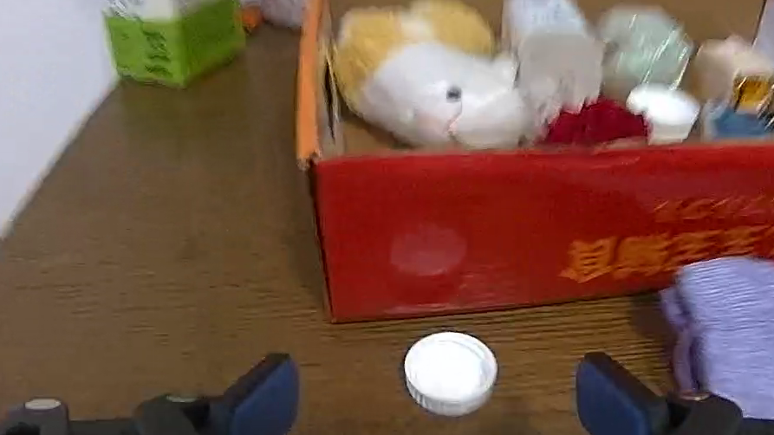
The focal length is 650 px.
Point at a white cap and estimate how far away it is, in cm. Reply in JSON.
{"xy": [451, 373], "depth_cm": 20.3}
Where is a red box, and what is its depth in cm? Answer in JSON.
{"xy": [620, 224], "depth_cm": 21.7}
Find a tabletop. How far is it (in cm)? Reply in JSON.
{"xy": [169, 233], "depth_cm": 27.3}
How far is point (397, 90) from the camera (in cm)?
30.0
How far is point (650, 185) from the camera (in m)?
0.208
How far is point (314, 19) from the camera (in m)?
0.293
